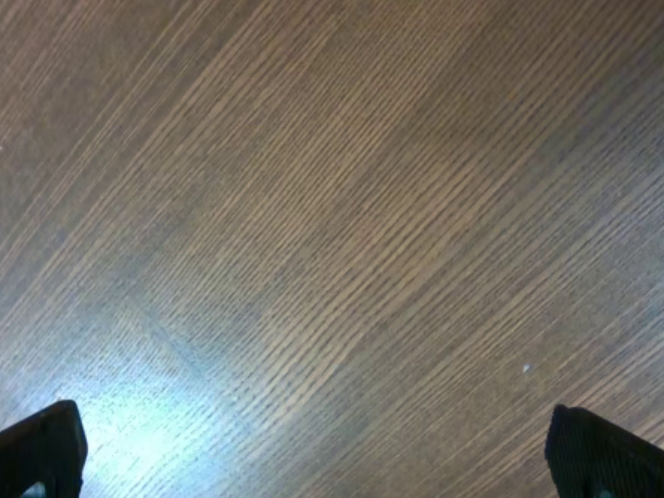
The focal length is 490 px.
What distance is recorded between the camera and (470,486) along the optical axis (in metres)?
0.225

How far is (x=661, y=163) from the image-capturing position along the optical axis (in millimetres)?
203

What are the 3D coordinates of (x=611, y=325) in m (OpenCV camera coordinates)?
(0.121, 0.033, 0.210)

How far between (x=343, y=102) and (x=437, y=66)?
45 mm

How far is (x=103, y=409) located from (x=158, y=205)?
11.3cm

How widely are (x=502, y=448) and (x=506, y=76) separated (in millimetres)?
167

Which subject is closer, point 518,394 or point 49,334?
point 518,394

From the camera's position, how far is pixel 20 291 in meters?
0.258

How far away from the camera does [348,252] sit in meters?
0.227

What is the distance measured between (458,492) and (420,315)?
8.6cm

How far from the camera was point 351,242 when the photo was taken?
22.7 centimetres

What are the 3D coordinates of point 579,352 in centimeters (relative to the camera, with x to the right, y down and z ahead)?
(10.9, 4.6, 21.3)

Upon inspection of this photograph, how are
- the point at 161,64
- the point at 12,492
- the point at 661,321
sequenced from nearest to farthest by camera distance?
the point at 12,492 < the point at 661,321 < the point at 161,64

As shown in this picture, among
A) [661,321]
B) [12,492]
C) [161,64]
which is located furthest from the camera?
[161,64]

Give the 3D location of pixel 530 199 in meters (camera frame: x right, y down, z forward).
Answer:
(0.087, -0.022, 0.212)

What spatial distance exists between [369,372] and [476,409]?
0.170 ft

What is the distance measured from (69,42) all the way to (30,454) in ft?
0.769

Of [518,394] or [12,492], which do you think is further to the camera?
[518,394]

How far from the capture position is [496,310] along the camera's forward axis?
218mm

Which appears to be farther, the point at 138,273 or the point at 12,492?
the point at 138,273

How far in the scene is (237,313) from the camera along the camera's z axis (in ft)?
0.781

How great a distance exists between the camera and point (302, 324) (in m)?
0.233

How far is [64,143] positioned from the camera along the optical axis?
0.249 meters
